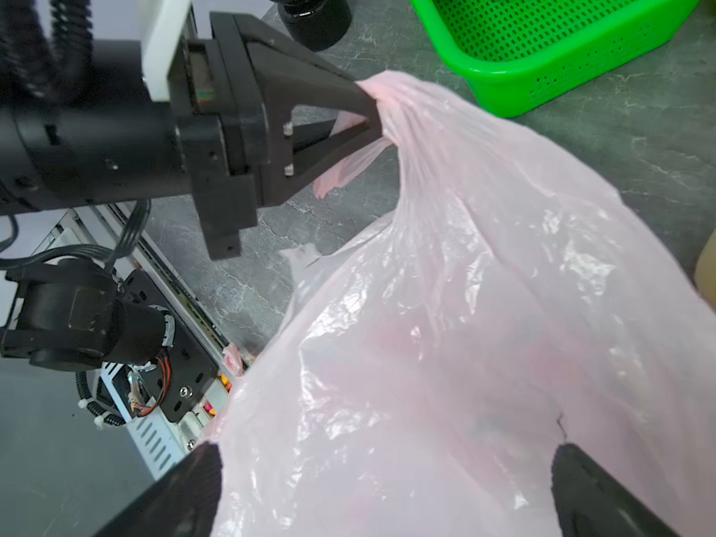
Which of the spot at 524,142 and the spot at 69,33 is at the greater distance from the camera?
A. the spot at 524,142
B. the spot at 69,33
A
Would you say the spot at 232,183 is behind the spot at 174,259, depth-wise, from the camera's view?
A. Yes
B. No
B
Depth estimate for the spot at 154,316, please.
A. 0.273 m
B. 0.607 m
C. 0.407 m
C
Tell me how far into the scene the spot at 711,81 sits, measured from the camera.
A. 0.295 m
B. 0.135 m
A
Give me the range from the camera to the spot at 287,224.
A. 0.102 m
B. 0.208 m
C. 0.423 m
C
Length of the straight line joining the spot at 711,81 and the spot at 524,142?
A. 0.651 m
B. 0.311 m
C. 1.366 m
B
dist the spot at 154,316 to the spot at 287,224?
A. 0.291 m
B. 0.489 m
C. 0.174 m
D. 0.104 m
C
